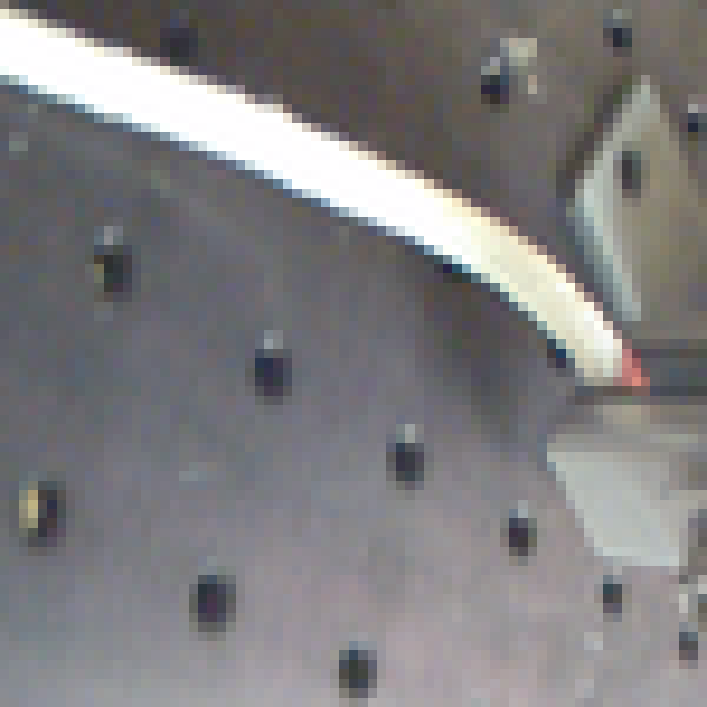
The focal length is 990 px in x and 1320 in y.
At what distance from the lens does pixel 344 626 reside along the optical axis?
13.7 cm

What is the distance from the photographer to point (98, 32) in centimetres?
12.2

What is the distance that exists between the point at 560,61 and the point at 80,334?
0.094 metres

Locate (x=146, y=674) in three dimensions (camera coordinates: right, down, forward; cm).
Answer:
(-2.6, 3.0, 12.1)

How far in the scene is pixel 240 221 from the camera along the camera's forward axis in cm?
13.2

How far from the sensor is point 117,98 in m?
0.117

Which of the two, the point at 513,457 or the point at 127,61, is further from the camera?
the point at 513,457

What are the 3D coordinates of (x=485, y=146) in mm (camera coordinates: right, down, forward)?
(21, -25, 157)

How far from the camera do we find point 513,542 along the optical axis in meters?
0.161

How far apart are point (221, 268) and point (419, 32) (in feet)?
0.149

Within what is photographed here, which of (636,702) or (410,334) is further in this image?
(636,702)

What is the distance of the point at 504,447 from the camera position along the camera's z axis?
156 mm

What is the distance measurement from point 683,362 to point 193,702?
75 millimetres

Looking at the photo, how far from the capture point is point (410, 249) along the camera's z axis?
148 millimetres

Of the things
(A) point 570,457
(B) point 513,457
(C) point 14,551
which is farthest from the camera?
(B) point 513,457

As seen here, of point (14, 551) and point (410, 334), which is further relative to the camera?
point (410, 334)

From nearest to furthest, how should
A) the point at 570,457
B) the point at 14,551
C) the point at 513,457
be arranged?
the point at 14,551 → the point at 570,457 → the point at 513,457

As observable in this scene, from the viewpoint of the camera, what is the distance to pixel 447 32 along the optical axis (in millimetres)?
155

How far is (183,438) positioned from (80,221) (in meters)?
0.025

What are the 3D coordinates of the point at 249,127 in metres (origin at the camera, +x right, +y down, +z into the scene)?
(-0.013, -0.021, 0.123)

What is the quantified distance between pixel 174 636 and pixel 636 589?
89 millimetres

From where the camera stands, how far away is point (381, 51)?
0.147 m
